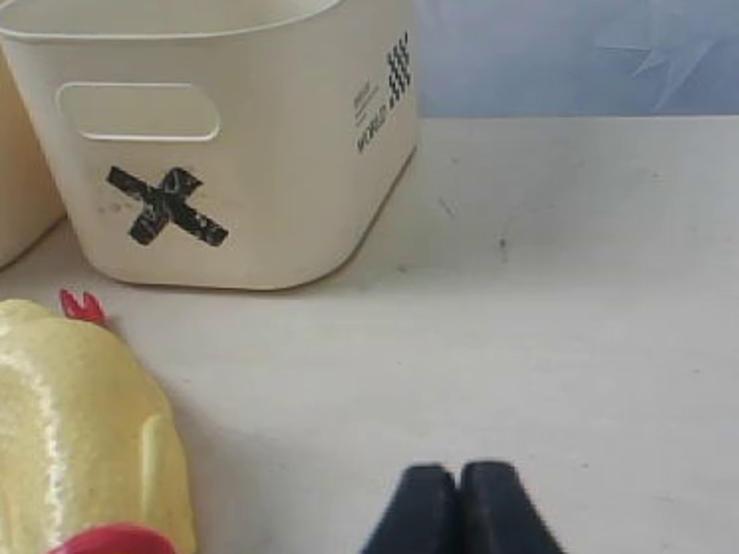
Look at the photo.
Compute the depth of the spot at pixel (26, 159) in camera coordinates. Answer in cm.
57.1 cm or so.
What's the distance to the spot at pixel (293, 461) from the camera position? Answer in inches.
About 16.2 in from the camera.
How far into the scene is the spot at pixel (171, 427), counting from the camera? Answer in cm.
The depth is 38.0 cm.
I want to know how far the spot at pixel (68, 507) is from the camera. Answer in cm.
Roughly 32.9 cm from the viewpoint.
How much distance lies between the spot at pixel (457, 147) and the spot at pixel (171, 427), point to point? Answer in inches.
Around 13.4 in.
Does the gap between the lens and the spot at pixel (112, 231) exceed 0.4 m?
Yes.
